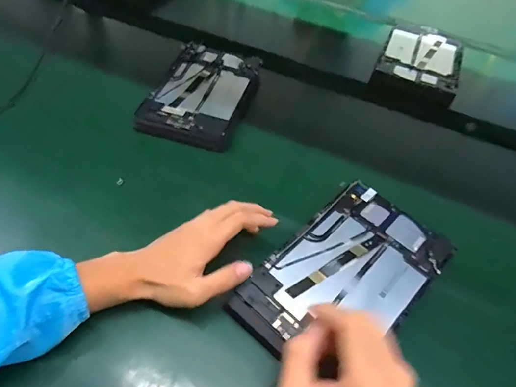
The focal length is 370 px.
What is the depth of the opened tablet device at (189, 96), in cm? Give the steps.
Edges: (144, 99), (239, 122)
Physical size ~ 17.0 cm
Size in pixels = sqrt((239 - 144)**2 + (122 - 99)**2) = 98 px
Depth = focal length * physical size / size in pixels = 370 * 17.0 / 98 = 64.2 cm
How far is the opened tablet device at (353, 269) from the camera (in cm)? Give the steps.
Edges: (270, 353), (410, 216)
Physical size ~ 22.6 cm
Size in pixels = sqrt((410 - 270)**2 + (353 - 216)**2) = 196 px
Depth = focal length * physical size / size in pixels = 370 * 22.6 / 196 = 42.7 cm
